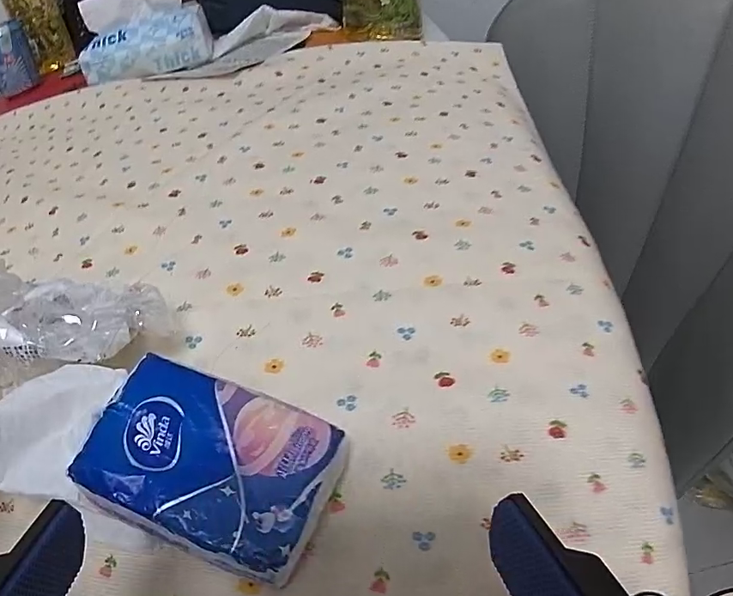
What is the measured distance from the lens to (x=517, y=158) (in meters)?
0.328

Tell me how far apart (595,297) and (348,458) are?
0.139 metres

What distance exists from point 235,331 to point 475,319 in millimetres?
103

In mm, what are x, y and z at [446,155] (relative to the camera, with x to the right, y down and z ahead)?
(53, -92, 329)

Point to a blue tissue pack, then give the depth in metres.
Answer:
[208,459], 0.148 metres

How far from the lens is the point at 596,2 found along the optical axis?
49.3cm

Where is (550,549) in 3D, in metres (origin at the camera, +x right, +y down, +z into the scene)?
(0.036, 0.045, 0.086)

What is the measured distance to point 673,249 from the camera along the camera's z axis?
1.632 feet

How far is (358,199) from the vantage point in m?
0.294

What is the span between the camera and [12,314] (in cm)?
16.9

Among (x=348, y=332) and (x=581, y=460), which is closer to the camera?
(x=581, y=460)

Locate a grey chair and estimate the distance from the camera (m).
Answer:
(715,175), 0.432 m

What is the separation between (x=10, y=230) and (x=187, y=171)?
5.34 inches

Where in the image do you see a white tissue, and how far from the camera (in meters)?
(37, 441), 0.148 meters

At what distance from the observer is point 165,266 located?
0.258m

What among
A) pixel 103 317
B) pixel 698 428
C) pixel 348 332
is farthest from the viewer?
pixel 698 428

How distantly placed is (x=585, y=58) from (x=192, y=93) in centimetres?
42.4

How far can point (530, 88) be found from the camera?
1.824 feet

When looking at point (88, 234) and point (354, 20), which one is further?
point (354, 20)

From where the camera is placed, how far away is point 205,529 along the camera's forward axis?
13.2 cm
